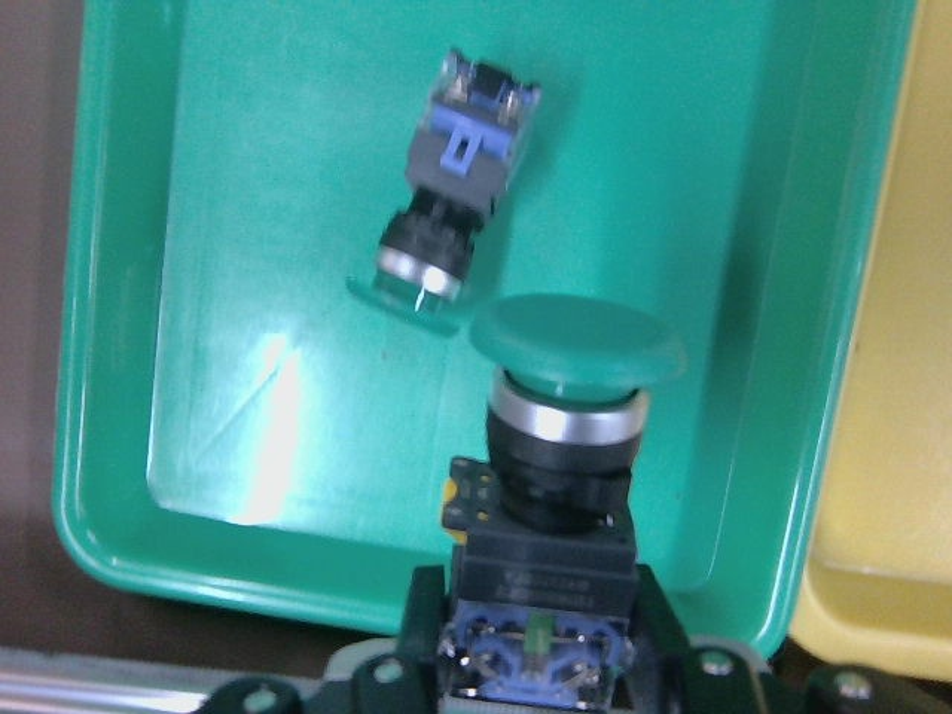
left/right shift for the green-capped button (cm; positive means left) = -0.6
